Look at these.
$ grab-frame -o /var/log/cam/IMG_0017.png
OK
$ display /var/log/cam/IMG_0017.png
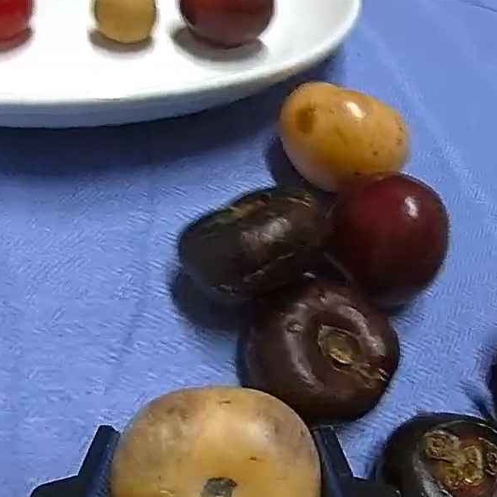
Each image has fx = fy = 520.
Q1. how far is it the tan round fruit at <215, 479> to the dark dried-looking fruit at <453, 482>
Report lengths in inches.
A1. I get 2.5 inches.

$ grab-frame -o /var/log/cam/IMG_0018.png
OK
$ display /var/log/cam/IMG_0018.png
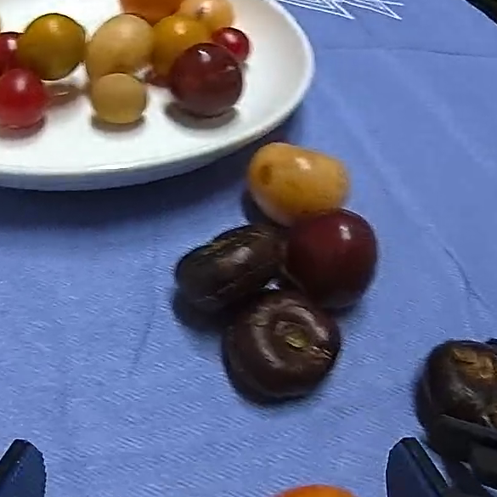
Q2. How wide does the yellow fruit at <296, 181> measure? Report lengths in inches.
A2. About 1.8 inches across.

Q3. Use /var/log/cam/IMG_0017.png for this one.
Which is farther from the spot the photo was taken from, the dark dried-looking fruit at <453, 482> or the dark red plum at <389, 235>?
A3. Probably the dark red plum.

